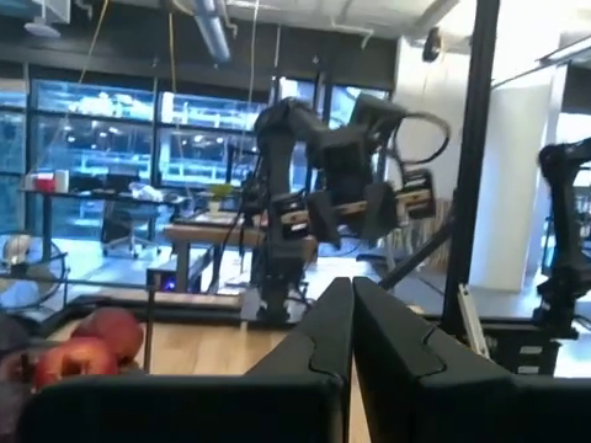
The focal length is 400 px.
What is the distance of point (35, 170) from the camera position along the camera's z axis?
4246 millimetres

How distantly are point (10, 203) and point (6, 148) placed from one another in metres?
0.559

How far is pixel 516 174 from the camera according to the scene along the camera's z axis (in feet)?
13.467

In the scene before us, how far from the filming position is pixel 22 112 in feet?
13.673

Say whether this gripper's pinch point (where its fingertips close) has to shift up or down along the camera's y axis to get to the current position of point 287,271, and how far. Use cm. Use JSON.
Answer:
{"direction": "down", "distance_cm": 7.4}

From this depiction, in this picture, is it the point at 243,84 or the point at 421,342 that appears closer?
the point at 421,342

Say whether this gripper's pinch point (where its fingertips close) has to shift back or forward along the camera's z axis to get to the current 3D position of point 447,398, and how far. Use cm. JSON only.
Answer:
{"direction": "back", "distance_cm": 6.2}

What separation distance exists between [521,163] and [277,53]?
2.854 metres

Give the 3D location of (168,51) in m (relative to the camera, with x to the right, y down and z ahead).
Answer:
(-1.316, -1.772, 4.232)

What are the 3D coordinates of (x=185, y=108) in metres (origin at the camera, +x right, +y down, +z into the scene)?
(-1.156, -1.191, 4.301)

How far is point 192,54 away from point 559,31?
3.705 m

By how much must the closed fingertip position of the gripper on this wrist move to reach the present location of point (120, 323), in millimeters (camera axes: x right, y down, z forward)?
(-146, 55, 193)

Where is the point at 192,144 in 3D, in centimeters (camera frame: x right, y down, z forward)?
(-108.7, -81.9, 433.3)

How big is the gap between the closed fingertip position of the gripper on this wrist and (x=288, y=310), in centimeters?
68.0

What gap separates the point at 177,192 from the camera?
4.245 metres

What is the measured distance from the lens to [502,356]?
0.790m

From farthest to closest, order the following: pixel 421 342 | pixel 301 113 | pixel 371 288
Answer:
pixel 301 113, pixel 371 288, pixel 421 342

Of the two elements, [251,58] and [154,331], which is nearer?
[154,331]

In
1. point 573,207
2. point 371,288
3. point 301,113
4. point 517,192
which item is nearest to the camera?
point 371,288

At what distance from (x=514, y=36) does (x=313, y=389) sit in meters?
4.838

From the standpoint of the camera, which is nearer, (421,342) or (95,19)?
(421,342)

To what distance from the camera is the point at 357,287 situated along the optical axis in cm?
9.8

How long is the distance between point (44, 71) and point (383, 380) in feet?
16.581

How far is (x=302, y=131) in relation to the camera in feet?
2.106

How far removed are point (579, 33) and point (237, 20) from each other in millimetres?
3426

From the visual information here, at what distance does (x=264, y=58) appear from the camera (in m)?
4.308

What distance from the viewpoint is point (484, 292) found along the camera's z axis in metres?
4.043
